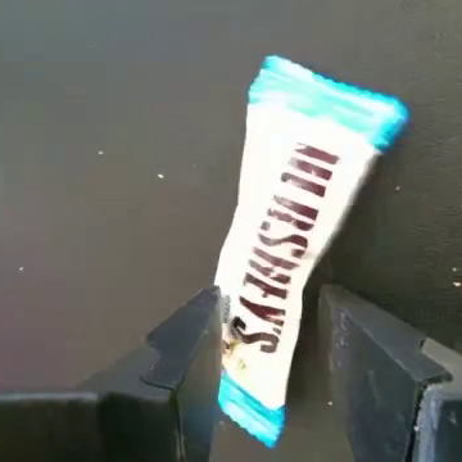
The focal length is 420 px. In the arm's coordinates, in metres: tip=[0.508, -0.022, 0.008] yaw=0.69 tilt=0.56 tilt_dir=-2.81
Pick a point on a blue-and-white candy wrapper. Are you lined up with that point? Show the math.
Blue-and-white candy wrapper: at (297, 244)
Going straight down, the gripper lands at: (278, 301)
Gap right in the picture ~ 0.008 m
Gap up in the picture ~ 0.017 m
Picture right, in the arm's axes = (cos(yaw), sin(yaw)) = (cos(0.69), sin(0.69)) = (0.771, 0.637)
Picture up, in the arm's axes = (-sin(yaw), cos(yaw)) = (-0.637, 0.771)
Move = gap right * picture right + gap up * picture up = 0.008 * (0.771, 0.637) + 0.017 * (-0.637, 0.771) = (-0.005, 0.018) m
Target = tip + move = (0.508, -0.022) + (-0.005, 0.018) = (0.503, -0.004) m
Distance to move = sqrt((-0.005)**2 + 0.018**2) = 0.019 m
Lined up (within 0.02 m)? 0.019 < 0.02, so yes
